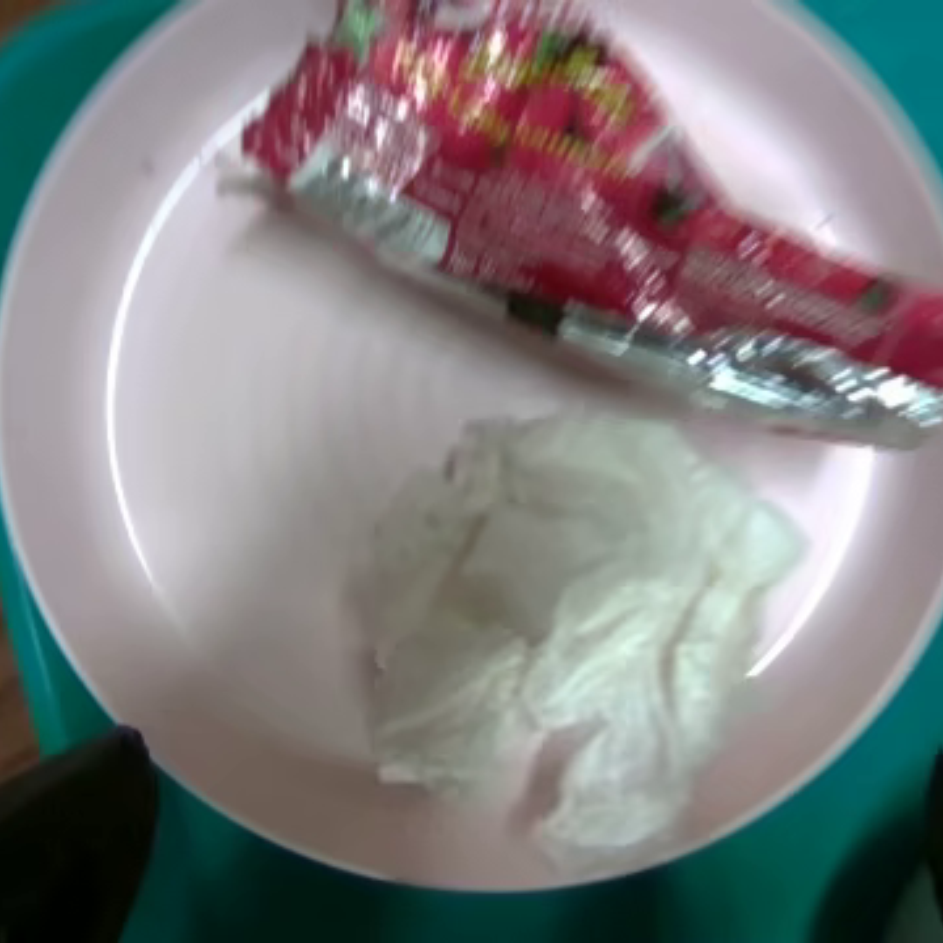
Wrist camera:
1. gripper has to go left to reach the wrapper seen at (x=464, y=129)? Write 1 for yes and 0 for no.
1
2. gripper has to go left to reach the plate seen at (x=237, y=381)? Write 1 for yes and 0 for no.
1
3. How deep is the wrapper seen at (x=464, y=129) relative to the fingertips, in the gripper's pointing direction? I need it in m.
0.096 metres from the fingertips.
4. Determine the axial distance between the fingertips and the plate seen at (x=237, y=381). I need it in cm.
That'd be 9.5 centimetres.
